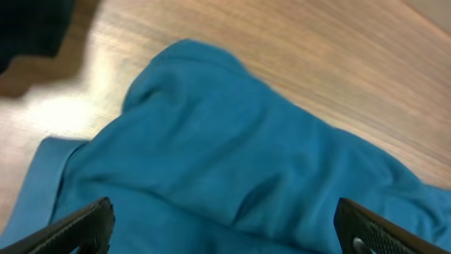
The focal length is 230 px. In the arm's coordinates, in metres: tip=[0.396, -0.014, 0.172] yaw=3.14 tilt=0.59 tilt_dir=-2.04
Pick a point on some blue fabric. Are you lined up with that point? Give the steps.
Blue fabric: at (224, 171)
Spot straight below the gripper: (182, 166)
Gap right in the image ≈ 0.050 m
Gap up in the image ≈ -0.007 m
Image right, in the arm's axes = (cos(yaw), sin(yaw)) = (cos(3.14), sin(3.14)) = (-1.000, 0.002)
Image up, in the arm's axes = (-sin(yaw), cos(yaw)) = (-0.002, -1.000)
Move = gap right × image right + gap up × image up = 0.050 × (-1.000, 0.002) + (-0.007) × (-0.002, -1.000) = (-0.050, 0.007) m
New position = tip + move = (0.396, -0.014) + (-0.050, 0.007) = (0.346, -0.007) m
Distance to move = √((-0.050)² + 0.007²) = 0.050 m
Lined up (within 0.02 m)? 0.050 ≥ 0.02, so no
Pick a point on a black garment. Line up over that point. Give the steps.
Black garment: at (35, 20)
Spot straight below the gripper: (182, 166)
Gap right in the image ≈ -0.132 m
Gap up in the image ≈ 0.132 m
Image right, in the arm's axes = (cos(yaw), sin(yaw)) = (cos(3.14), sin(3.14)) = (-1.000, 0.002)
Image up, in the arm's axes = (-sin(yaw), cos(yaw)) = (-0.002, -1.000)
Move = gap right × image right + gap up × image up = -0.132 × (-1.000, 0.002) + 0.132 × (-0.002, -1.000) = (0.132, -0.132) m
New position = tip + move = (0.396, -0.014) + (0.132, -0.132) = (0.528, -0.146) m
Distance to move = √(0.132² + (-0.132)²) = 0.187 m
Lined up before the move (within 0.02 m)? 0.187 ≥ 0.02, so no
